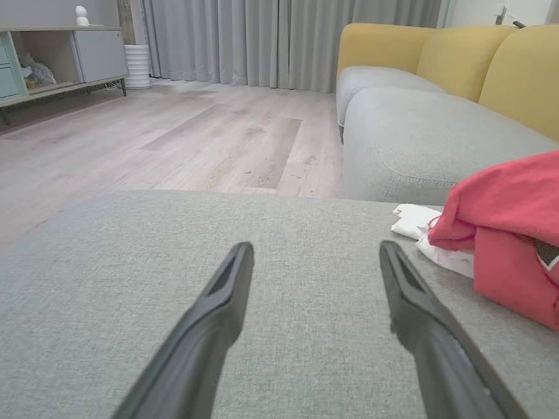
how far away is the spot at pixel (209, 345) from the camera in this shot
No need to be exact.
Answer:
70 mm
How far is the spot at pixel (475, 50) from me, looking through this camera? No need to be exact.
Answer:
1451 mm
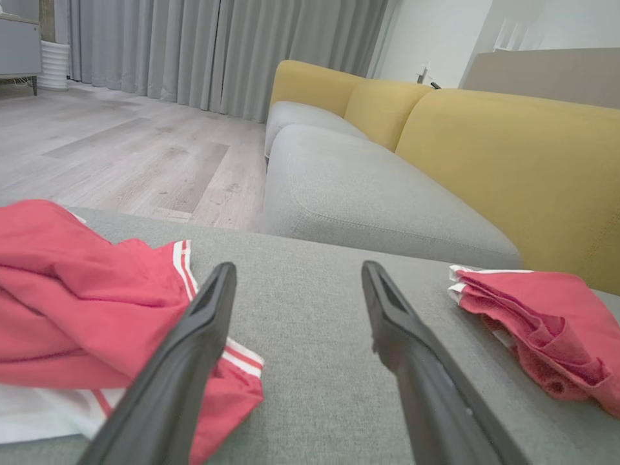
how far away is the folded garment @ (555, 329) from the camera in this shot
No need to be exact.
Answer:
231 mm
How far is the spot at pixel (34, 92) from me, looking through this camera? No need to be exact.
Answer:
2149 mm
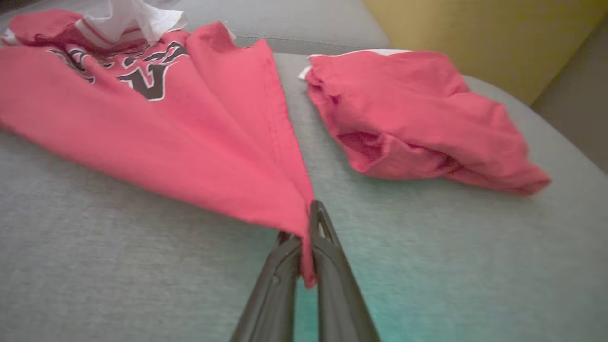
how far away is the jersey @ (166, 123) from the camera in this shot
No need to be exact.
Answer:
144 mm
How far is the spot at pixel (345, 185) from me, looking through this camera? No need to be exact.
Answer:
156 mm
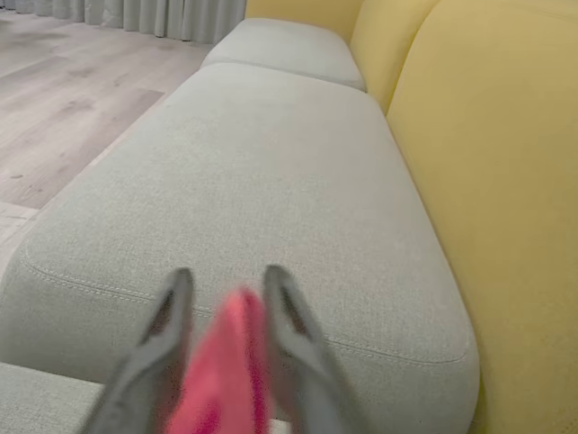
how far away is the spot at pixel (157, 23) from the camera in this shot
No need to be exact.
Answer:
3202 mm
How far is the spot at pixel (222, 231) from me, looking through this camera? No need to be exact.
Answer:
534 mm
